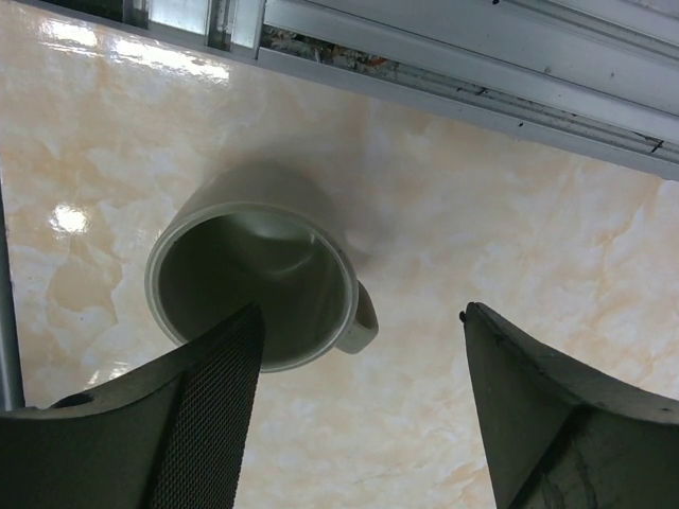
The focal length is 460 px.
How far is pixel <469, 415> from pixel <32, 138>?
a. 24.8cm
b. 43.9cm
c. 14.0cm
a

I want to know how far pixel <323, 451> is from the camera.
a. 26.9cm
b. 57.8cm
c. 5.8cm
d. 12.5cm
a

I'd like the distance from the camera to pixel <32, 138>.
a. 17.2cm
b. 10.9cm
a

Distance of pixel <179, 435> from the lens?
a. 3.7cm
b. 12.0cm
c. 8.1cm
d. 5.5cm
c

